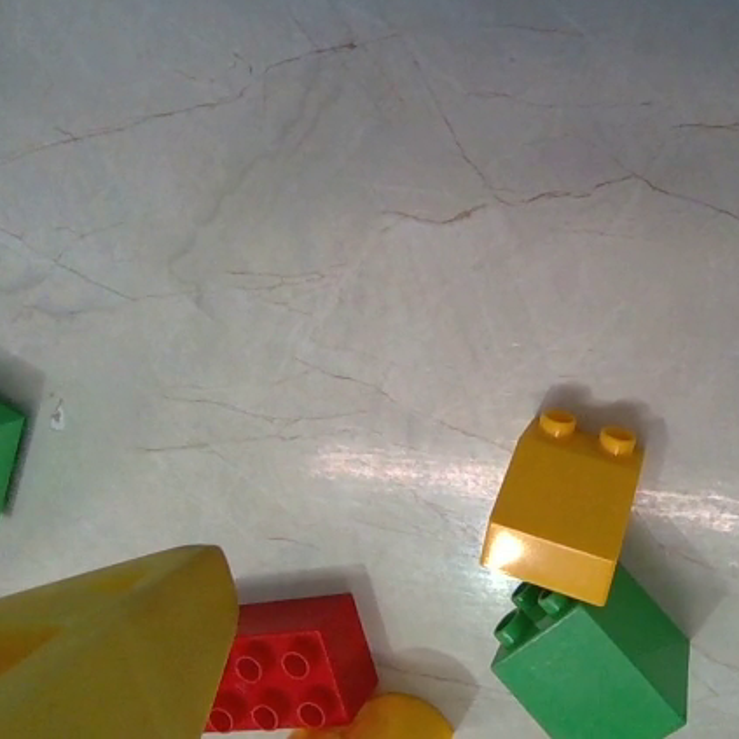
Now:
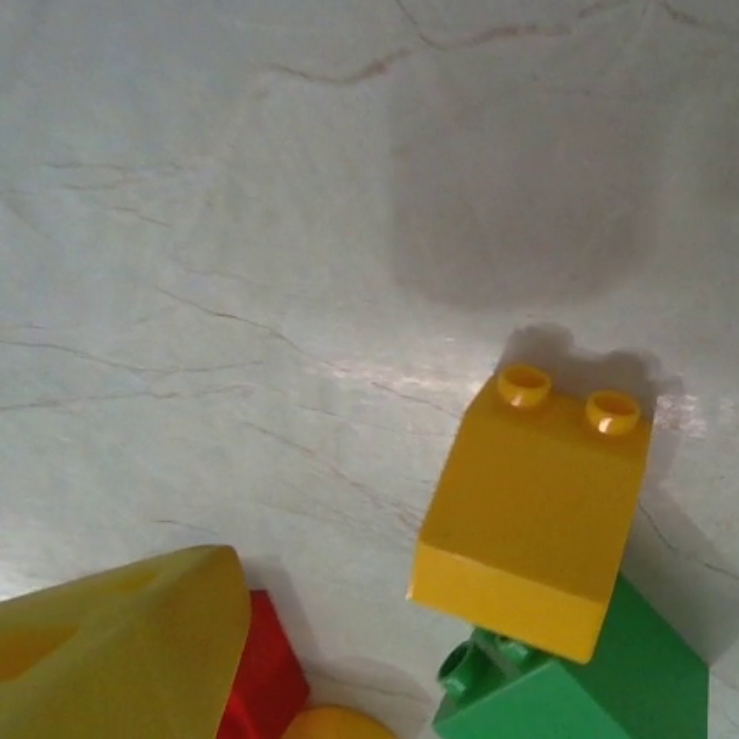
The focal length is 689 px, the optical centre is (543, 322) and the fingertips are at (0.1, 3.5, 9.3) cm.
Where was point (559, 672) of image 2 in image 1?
[583, 615]
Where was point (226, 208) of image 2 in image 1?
[353, 303]
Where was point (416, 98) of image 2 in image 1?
[490, 234]
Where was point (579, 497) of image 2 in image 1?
[596, 492]
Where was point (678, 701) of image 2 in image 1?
[667, 659]
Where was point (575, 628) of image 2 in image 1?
[594, 579]
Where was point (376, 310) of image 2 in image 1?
[454, 373]
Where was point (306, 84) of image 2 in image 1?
[417, 223]
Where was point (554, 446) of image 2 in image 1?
[579, 460]
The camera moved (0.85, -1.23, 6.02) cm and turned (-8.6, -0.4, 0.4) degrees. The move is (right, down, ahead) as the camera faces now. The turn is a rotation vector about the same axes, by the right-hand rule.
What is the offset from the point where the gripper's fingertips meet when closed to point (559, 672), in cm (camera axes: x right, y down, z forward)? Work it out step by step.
Match in image 1: (583, 615)
Lens distortion: small
Corrected for the turn = (583, 615) rotated by (8.6, 0.4, -0.4) degrees = (587, 499)
Shift in y = 499 - 672 = -173 px
Pixels from centre = 499 - 322 = 177 px
Depth = (focal length · move down - pixels from centre · move ahead) / shift = (689 · (-1.23) - 177 · 6.02) / (-173) = (-847.47 - 1065.54) / (-173) = -1913.01 / (-173) = 11.1 cm
Right of the camera = (x - centre x) · depth / focal length = (559 - 543) · 11.1 / 689 = 0.3 cm
Down from the camera = (y - centre y) · depth / focal length = (672 - 322) · 11.1 / 689 = 5.6 cm
From the fingertips = (right, down, depth) - fingertips = (0.3, 5.6, 11.1) - (0.1, 3.5, 9.3) = (0.2, 2.1, 1.8) cm
Is that point where the fingertips would close? no
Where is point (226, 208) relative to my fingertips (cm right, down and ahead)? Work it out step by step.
Match in image 1: (353, 303)
Lens distortion: small
Corrected for the turn = (353, 303) rotated by (8.6, 0.4, -0.4) degrees = (355, 200)
Shift in x = 355 - 226 = 129 px
Pixels from centre = 355 - 543 = -188 px
Depth = (focal length · move right - pixels from centre · move ahead) / shift = (689 · 0.85 - (-188) · 6.02) / 129 = (585.65 - (-1131.76)) / 129 = 1717.41 / 129 = 13.3 cm
Right of the camera = (x - centre x) · depth / focal length = (226 - 543) · 13.3 / 689 = -6.1 cm
Down from the camera = (y - centre y) · depth / focal length = (208 - 322) · 13.3 / 689 = -2.2 cm
From the fingertips = (right, down, depth) - fingertips = (-6.1, -2.2, 13.3) - (0.1, 3.5, 9.3) = (-6.2, -5.7, 4.0) cm
Is that point where the fingertips would close? no
